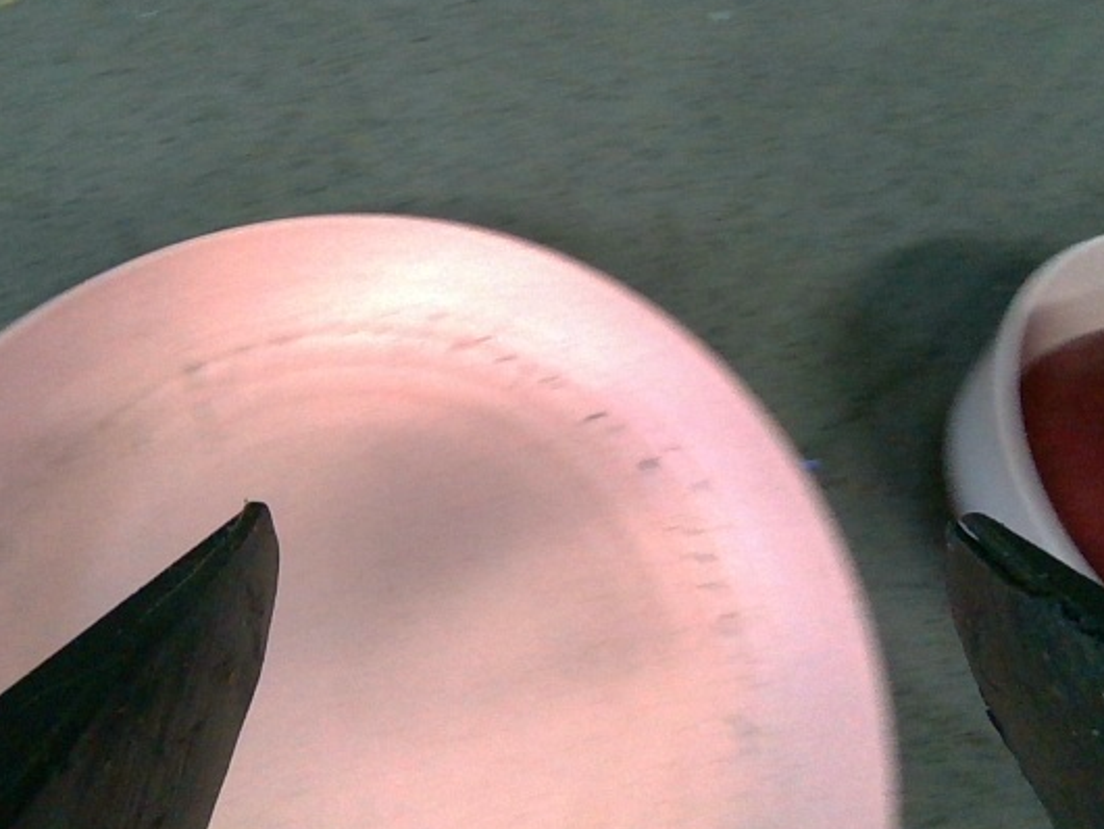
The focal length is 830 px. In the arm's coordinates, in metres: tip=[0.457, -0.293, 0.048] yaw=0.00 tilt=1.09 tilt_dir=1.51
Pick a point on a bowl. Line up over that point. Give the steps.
Bowl: pixel (573, 623)
Going straight down, the gripper lands at: (502, 700)
Error right in the image ≈ 0.016 m
Error up in the image ≈ 0.017 m
Image right, in the arm's axes = (cos(yaw), sin(yaw)) = (cos(0.00), sin(0.00)) = (1.000, 0.000)
Image up, in the arm's axes = (-sin(yaw), cos(yaw)) = (0.000, 1.000)
Move = error right × image right + error up × image up = 0.016 × (1.000, 0.000) + 0.017 × (0.000, 1.000) = (0.016, 0.017) m
New position = tip + move = (0.457, -0.293) + (0.016, 0.017) = (0.473, -0.276) m
Length of the move = √(0.016² + 0.017²) = 0.023 m
Already lined up (within 0.02 m)? 0.023 ≥ 0.02, so no
